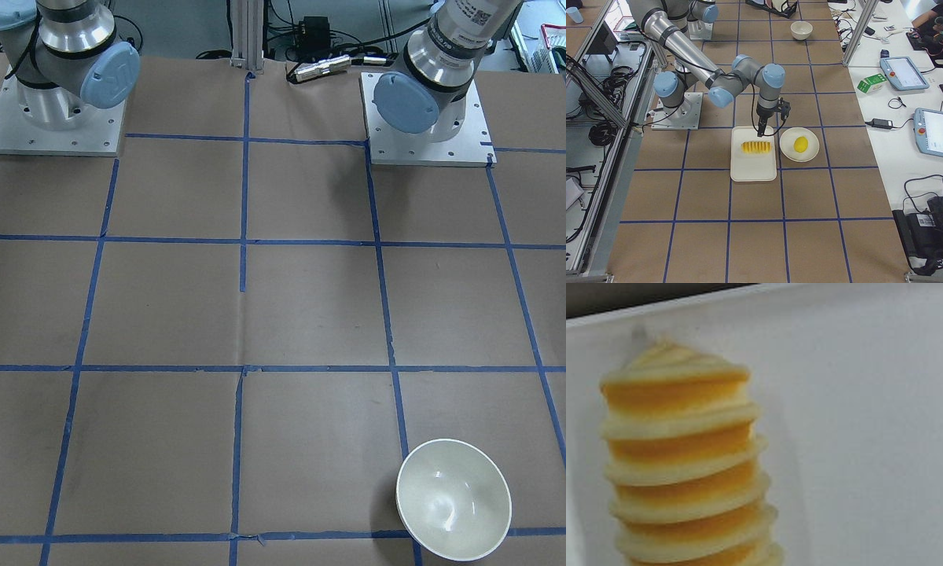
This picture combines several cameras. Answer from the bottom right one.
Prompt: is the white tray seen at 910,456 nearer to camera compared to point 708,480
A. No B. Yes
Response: A. No

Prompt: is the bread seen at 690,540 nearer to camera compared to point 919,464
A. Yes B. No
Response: A. Yes

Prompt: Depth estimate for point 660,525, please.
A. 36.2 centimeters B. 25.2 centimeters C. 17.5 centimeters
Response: B. 25.2 centimeters

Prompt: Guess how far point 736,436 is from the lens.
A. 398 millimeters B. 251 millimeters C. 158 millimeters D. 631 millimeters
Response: B. 251 millimeters

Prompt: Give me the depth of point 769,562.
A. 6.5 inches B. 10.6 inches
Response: B. 10.6 inches

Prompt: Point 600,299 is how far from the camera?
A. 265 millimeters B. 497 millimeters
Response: A. 265 millimeters

